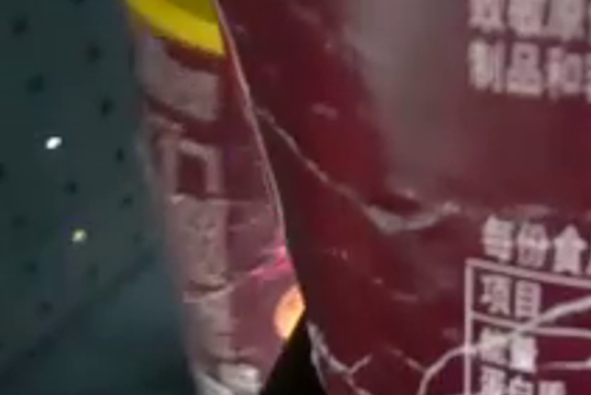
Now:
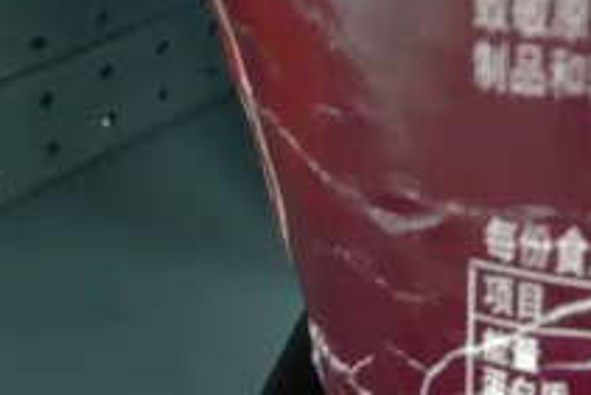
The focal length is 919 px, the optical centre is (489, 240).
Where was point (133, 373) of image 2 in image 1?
out of view
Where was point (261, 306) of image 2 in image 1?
out of view
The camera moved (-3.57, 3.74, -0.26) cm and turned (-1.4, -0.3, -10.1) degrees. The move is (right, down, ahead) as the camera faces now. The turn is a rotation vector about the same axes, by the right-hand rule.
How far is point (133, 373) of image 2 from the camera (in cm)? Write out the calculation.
In image 1: out of view, so can't triangulate
Estimated depth ≈ 28.4 cm
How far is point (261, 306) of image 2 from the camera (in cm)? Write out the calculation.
In image 1: out of view, so can't triangulate
Estimated depth ≈ 31.8 cm
